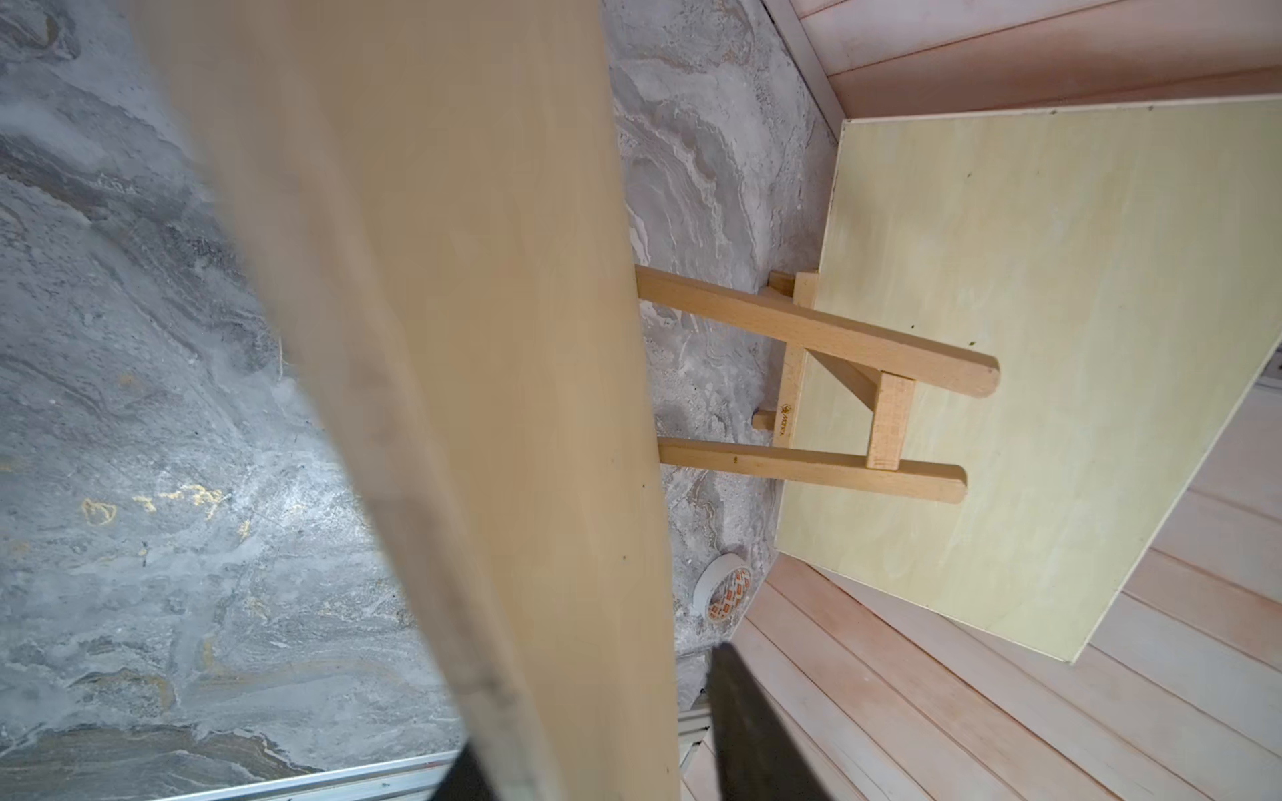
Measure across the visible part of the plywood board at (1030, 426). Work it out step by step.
Real size ≈ 43.6 cm
Endpoints: (997, 634), (1081, 110)
Apparent size = √((1081 − 997)² + (634 − 110)²) = 531 px
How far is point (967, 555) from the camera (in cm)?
44.5
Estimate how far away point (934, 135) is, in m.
0.336
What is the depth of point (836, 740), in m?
0.647
